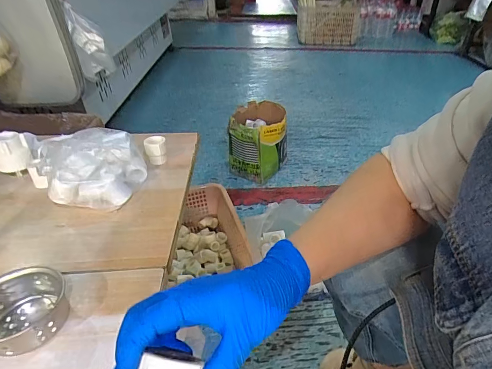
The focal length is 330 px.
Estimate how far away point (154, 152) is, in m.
0.533
